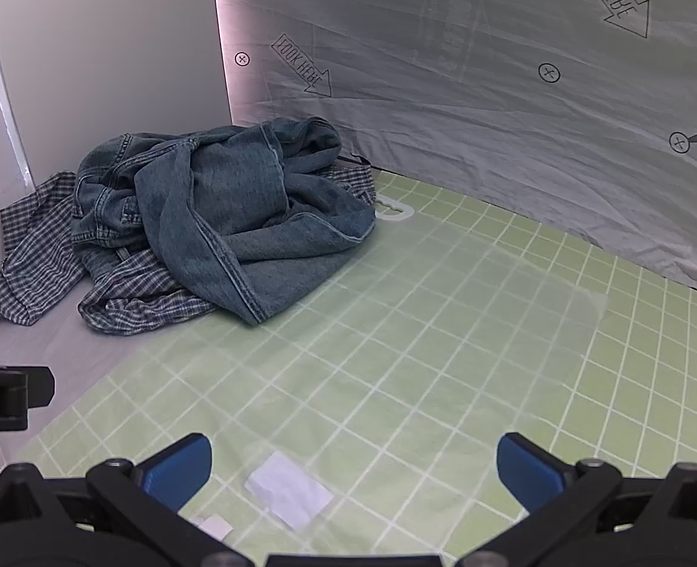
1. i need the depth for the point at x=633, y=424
Around 32.9 cm.
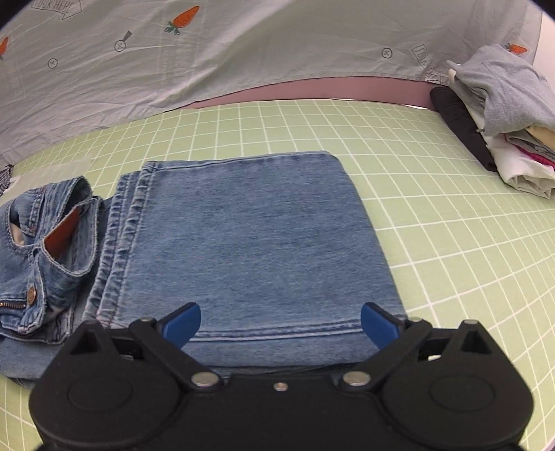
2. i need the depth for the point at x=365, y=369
Around 6.0 cm.
